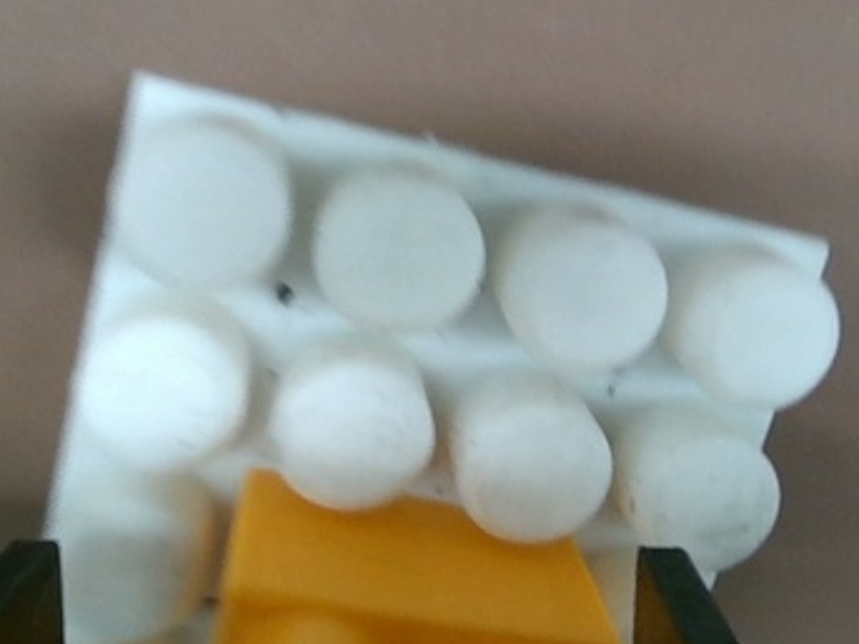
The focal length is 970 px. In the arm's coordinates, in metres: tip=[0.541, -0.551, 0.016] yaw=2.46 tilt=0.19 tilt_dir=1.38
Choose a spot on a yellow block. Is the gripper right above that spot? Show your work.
Yellow block: at (406, 615)
Where the gripper would land: (352, 565)
Gap right in the picture: about 0.007 m
Gap up in the picture: about 0.004 m
Picture right, in the arm's axes = (cos(yaw), sin(yaw)) = (cos(2.46), sin(2.46)) = (-0.777, 0.630)
Picture up, in the arm's axes = (-sin(yaw), cos(yaw)) = (-0.630, -0.777)
Move = gap right * picture right + gap up * picture up = 0.007 * (-0.777, 0.630) + 0.004 * (-0.630, -0.777) = (-0.008, 0.001) m
Goal = tip + move = (0.541, -0.551) + (-0.008, 0.001) = (0.533, -0.550) m
Distance to move = sqrt((-0.008)^2 + 0.001^2) = 0.008 m
Lined up (within 0.02 m)? 0.008 < 0.02, so yes
